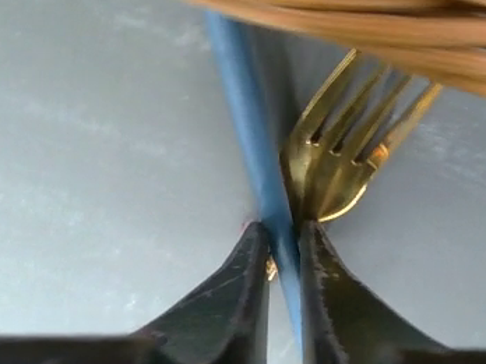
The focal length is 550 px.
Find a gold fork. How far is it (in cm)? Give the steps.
Location: (330, 169)
Edges: (307, 107), (383, 164)
Span in the image = √((383 − 307)² + (164 − 107)²) = 95 px
True span ≈ 2.4 cm
Distance = focal length × true span ÷ span in the image = 550 × 2.4 ÷ 95 = 13.9 cm
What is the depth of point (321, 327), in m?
0.082
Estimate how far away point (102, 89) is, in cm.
13.4
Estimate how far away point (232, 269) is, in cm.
10.9
